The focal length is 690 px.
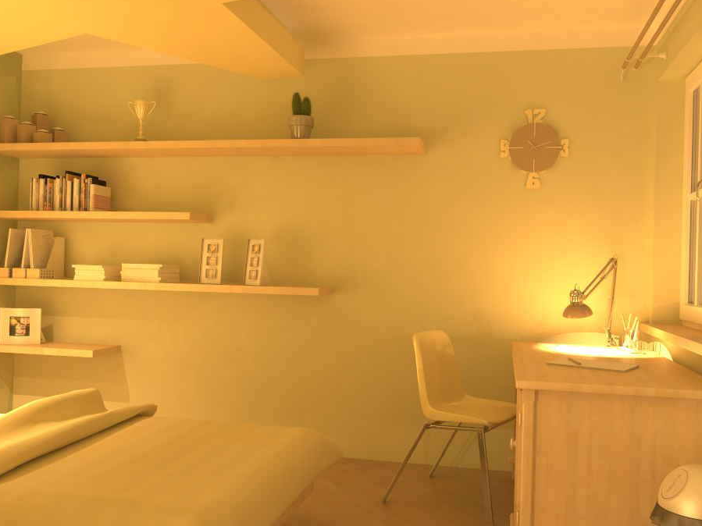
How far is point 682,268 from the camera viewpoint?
3.47m

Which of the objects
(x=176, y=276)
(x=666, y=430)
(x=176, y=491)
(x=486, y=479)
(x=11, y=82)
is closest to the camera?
(x=176, y=491)

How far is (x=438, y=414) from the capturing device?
3103 mm

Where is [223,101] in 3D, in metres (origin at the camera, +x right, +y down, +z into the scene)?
(-0.76, -0.97, 4.16)

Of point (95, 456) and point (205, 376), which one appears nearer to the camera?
point (95, 456)

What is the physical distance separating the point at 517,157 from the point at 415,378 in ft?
4.40

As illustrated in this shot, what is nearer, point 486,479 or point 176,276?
point 486,479

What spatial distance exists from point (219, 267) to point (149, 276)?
0.40 m

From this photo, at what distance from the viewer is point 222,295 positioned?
163 inches

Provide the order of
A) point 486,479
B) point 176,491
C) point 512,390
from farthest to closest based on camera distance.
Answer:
point 512,390 > point 486,479 > point 176,491

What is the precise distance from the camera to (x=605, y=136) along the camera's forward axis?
3685mm

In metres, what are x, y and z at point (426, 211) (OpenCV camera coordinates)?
(0.42, -0.29, 3.88)

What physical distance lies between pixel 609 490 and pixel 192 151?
282 centimetres

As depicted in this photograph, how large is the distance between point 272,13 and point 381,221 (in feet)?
4.10

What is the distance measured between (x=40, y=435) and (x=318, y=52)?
8.64ft

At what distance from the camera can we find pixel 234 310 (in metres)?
4.12

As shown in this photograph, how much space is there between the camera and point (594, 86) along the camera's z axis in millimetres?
3705

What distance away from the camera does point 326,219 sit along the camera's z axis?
4.01 metres

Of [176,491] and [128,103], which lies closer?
[176,491]

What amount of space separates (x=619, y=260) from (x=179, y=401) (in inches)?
105

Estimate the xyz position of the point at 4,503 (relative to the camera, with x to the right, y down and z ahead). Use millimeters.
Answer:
(-953, 662, 1901)

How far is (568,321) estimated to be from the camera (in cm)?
371

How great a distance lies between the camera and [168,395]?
420cm
